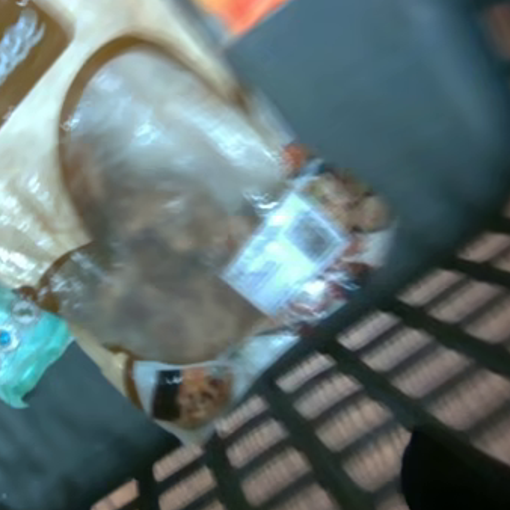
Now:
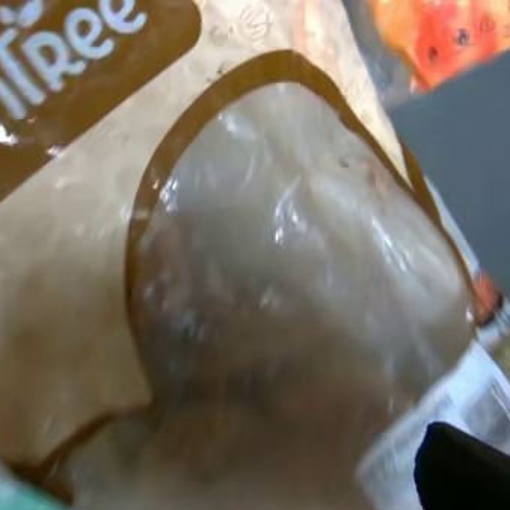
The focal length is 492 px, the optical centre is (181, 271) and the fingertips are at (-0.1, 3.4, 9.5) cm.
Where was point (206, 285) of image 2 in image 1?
[111, 176]
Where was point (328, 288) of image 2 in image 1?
[183, 167]
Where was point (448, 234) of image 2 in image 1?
[261, 124]
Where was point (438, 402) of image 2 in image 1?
[269, 229]
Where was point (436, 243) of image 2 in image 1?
[252, 131]
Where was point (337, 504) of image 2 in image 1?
[218, 297]
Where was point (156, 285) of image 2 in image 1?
[81, 179]
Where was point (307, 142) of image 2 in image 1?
[155, 83]
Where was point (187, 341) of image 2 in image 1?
[107, 210]
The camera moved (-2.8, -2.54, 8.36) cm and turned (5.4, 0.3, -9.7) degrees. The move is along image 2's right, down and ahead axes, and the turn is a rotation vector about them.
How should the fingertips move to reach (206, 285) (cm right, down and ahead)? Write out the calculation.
In image 1: (111, 176)
Lens distortion: small
Without the rotation = (111, 176) rotated by (-5.4, -0.3, 9.7) degrees = (122, 213)
Parallax in x = 122 - 206 = -84 px
Pixels from centre = 122 - 181 = -59 px
Depth = (focal length * move right - pixels from centre * move ahead) / parallax = (492 * (-2.8) - (-59) * 8.36) / (-84) = (-1377.6 - (-493.24)) / (-84) = -884.36 / (-84) = 10.5 cm
Right of the camera = (x - centre x) * depth / focal length = (206 - 181) * 10.5 / 492 = 0.5 cm
Down from the camera = (y - centre y) * depth / focal length = (285 - 271) * 10.5 / 492 = 0.3 cm
Offset = (right, down, depth) - fingertips = (0.5, 0.3, 10.5) - (-0.1, 3.4, 9.5) = (0.6, -3.1, 1.0) cm
Would closing now pinch that exact spot? no
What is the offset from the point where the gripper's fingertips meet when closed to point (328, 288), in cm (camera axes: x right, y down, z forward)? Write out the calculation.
In image 1: (183, 167)
Lens distortion: small
Without the rotation = (183, 167) rotated by (-5.4, -0.3, 9.7) degrees = (194, 216)
Parallax in x = 194 - 328 = -134 px
Pixels from centre = 194 - 181 = 13 px
Depth = (focal length * move right - pixels from centre * move ahead) / parallax = (492 * (-2.8) - 13 * 8.36) / (-134) = (-1377.6 - 108.68) / (-134) = -1486.28 / (-134) = 11.1 cm
Right of the camera = (x - centre x) * depth / focal length = (328 - 181) * 11.1 / 492 = 3.3 cm
Down from the camera = (y - centre y) * depth / focal length = (288 - 271) * 11.1 / 492 = 0.4 cm
Offset = (right, down, depth) - fingertips = (3.3, 0.4, 11.1) - (-0.1, 3.4, 9.5) = (3.4, -3.0, 1.6) cm
Would closing now pinch that exact spot? no
